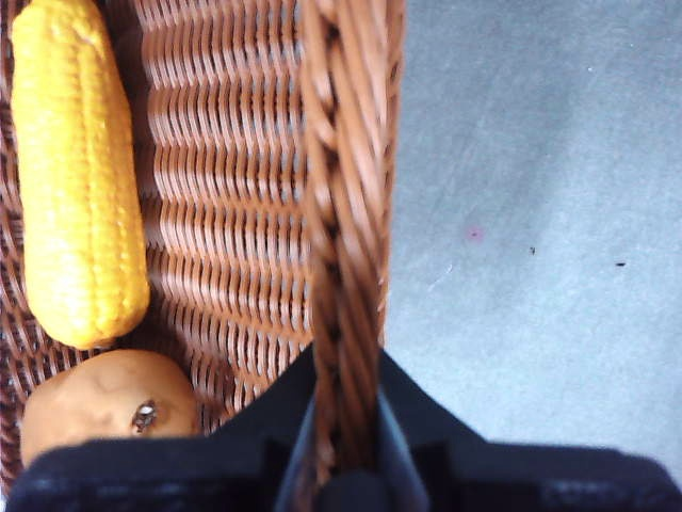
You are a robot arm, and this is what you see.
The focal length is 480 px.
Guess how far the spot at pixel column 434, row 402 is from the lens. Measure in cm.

9.3 centimeters

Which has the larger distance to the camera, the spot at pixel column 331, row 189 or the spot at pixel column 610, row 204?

the spot at pixel column 610, row 204

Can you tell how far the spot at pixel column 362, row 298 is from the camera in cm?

9.4 centimeters

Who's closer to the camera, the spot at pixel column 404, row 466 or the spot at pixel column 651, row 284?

the spot at pixel column 404, row 466

